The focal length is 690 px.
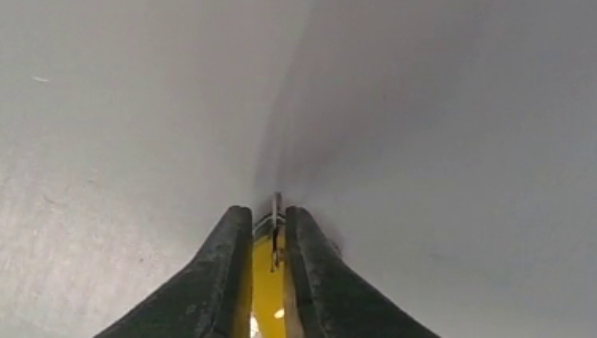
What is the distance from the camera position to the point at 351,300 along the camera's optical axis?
94mm

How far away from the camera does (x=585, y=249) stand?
0.541 ft

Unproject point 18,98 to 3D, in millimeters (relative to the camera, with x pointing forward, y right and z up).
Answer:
(152, -63, 16)

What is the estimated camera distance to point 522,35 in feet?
0.496

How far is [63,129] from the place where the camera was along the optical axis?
0.154 meters

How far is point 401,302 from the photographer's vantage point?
168 millimetres

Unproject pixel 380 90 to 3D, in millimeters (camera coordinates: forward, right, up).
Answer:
(154, 18, 18)

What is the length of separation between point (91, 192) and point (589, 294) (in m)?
0.121

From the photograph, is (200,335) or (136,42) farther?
(136,42)

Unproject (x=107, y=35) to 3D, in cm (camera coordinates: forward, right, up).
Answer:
(14.9, -4.2, 2.9)

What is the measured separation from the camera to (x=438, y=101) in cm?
15.5

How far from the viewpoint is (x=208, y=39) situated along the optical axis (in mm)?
150

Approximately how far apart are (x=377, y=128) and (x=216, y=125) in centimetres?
3.6

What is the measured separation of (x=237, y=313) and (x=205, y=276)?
1.4cm

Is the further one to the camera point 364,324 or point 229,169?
point 229,169

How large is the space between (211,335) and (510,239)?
0.102 meters

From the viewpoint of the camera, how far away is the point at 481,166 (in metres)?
0.159

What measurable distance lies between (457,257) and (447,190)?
17 millimetres

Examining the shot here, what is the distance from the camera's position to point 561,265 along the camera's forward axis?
166 millimetres

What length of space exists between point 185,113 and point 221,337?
8.0 centimetres

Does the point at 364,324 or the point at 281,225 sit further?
the point at 281,225
